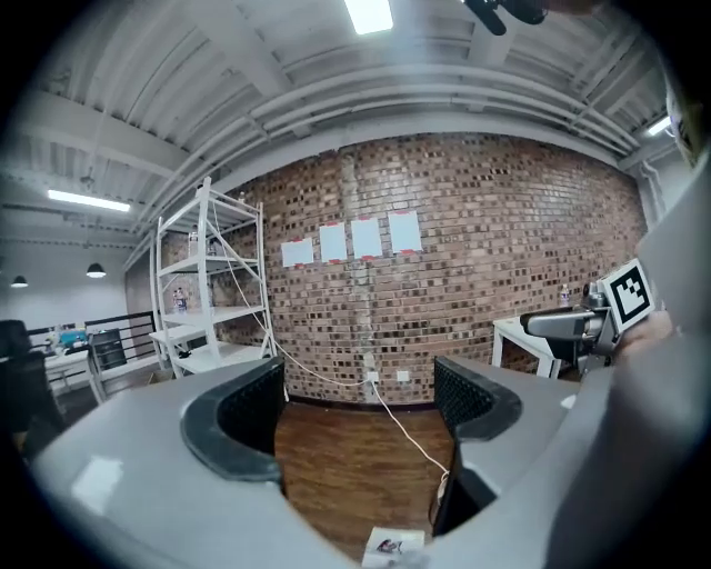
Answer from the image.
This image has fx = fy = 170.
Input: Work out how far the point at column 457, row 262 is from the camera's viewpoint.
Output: It's about 112.2 cm away.
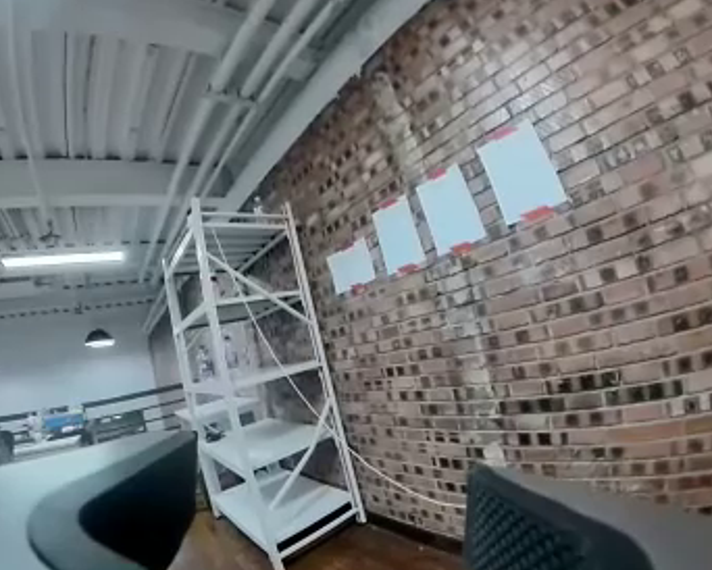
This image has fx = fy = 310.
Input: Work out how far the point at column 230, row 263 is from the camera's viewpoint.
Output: It's about 229.4 cm away.
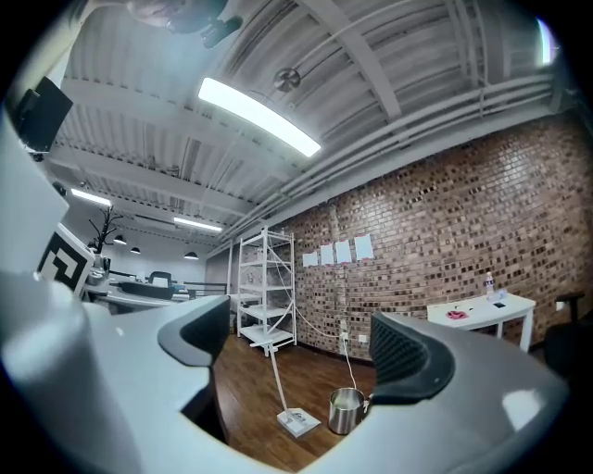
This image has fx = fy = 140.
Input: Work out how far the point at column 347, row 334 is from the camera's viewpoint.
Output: It's about 149.7 cm away.
